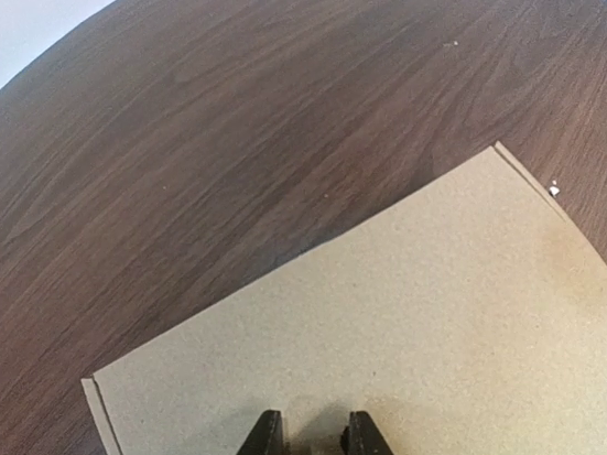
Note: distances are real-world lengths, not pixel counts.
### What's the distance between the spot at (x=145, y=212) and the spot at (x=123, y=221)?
1.4cm

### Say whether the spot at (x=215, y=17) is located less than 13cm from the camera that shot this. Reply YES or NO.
NO

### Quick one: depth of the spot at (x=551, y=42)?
25.6cm

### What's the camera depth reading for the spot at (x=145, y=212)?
19.4cm

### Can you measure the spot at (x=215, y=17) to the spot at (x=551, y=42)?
30.9cm

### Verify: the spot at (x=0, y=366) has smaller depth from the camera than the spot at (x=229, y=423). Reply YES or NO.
NO

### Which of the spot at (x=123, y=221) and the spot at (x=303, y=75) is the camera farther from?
the spot at (x=303, y=75)

